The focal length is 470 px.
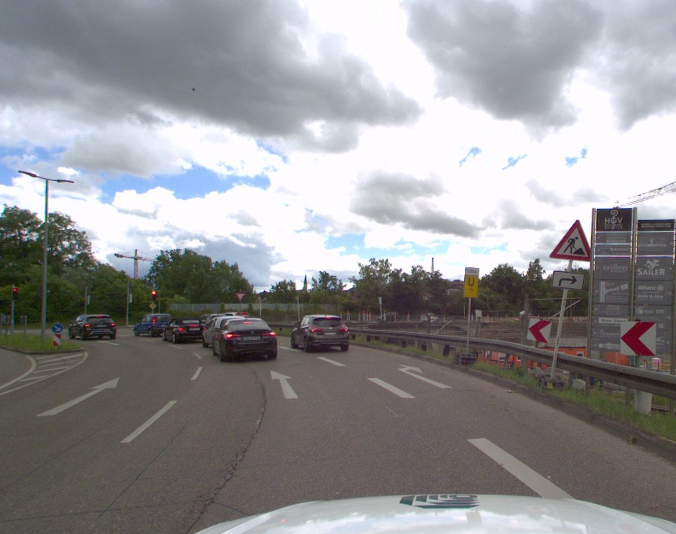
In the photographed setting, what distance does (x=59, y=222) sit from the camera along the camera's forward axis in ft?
223

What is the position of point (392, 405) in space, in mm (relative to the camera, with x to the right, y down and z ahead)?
(967, 2319, 7841)

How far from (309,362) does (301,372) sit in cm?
268

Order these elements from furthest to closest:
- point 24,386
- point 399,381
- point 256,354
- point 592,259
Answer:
point 256,354 → point 24,386 → point 399,381 → point 592,259

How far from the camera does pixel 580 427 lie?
19.7ft

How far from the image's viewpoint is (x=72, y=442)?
6549 mm

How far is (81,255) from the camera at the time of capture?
68097 mm

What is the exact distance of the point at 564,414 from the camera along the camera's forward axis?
635 cm

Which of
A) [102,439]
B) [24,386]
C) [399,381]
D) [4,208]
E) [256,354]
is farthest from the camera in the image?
[4,208]

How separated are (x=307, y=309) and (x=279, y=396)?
66.6m

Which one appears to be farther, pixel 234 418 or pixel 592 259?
pixel 592 259

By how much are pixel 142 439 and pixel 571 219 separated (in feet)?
25.4

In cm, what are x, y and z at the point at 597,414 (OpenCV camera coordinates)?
(351, 195, 570)

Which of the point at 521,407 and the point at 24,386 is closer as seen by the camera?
the point at 521,407

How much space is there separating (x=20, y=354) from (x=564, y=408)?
23.8 meters

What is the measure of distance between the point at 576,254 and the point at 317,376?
6.87 m

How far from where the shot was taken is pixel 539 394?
25.0 ft

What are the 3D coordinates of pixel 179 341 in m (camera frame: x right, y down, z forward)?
(-8.18, 4.05, 27.49)

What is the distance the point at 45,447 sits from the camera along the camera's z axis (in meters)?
6.45

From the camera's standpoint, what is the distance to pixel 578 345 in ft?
207

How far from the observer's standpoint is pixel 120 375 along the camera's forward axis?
1409cm

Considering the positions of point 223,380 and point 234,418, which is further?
point 223,380

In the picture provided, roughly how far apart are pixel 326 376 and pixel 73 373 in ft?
24.4
